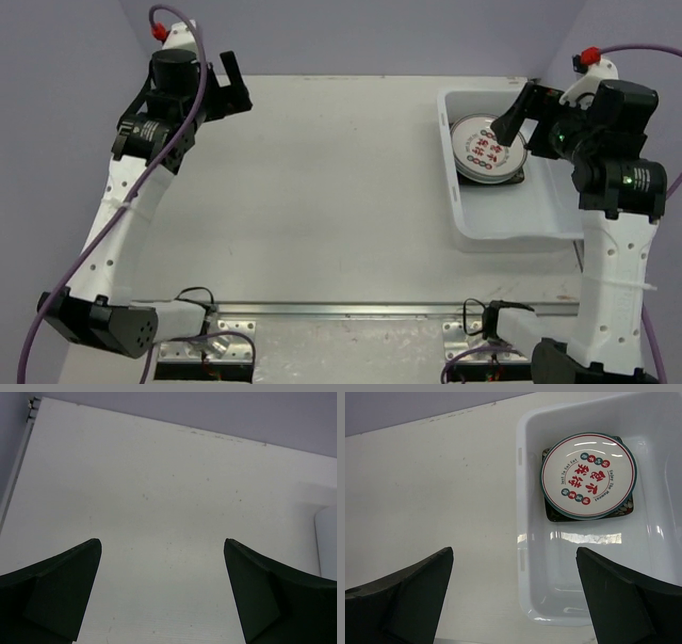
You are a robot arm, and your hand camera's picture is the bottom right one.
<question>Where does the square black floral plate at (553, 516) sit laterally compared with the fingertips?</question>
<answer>It comes to 9.1 cm right.</answer>
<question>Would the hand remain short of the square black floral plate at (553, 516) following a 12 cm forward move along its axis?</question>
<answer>yes</answer>
